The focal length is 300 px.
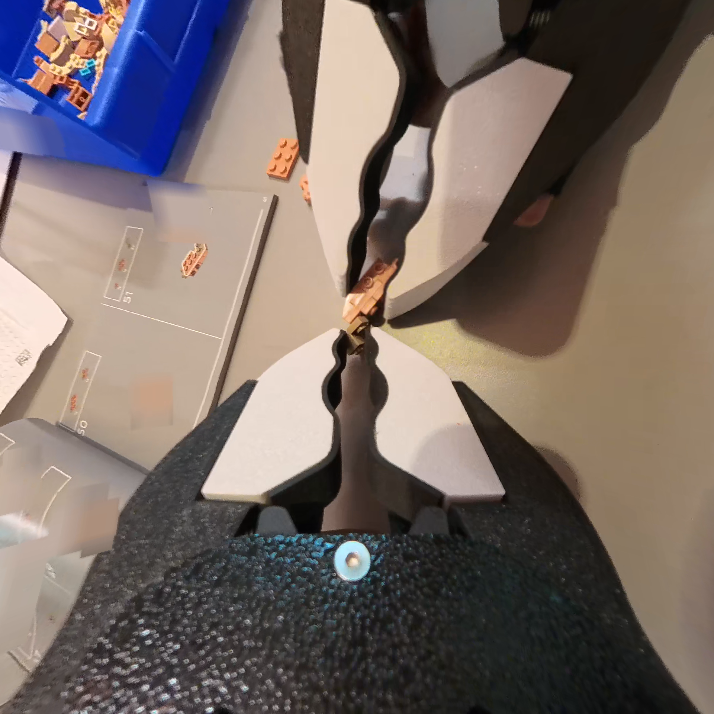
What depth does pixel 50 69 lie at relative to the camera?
0.268 metres

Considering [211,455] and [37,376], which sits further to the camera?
[37,376]

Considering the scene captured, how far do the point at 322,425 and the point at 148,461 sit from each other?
0.532ft

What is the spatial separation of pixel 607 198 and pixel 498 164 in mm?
80

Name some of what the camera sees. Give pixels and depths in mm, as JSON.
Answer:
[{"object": "orange-brown brick assembly", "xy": [367, 288], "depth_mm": 138}, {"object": "loose orange plate", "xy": [283, 157], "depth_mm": 181}, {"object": "blue bin", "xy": [127, 96], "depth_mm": 173}]

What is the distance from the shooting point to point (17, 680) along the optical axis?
7.72 inches

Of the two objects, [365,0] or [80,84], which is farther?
[80,84]

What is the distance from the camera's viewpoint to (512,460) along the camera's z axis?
7.0 centimetres

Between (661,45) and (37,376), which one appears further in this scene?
(37,376)

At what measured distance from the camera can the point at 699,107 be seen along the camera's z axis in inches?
4.77

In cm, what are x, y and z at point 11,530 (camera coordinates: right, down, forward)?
(-18.4, 9.3, 16.0)

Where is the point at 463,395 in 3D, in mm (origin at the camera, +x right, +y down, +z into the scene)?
(32, 11, 90)

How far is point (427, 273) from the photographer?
112mm

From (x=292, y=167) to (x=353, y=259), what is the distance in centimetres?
10.2

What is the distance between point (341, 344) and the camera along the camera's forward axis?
120 millimetres

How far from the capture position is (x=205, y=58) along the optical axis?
22.1 centimetres

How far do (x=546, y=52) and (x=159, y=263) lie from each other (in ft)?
0.738

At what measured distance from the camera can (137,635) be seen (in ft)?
0.135
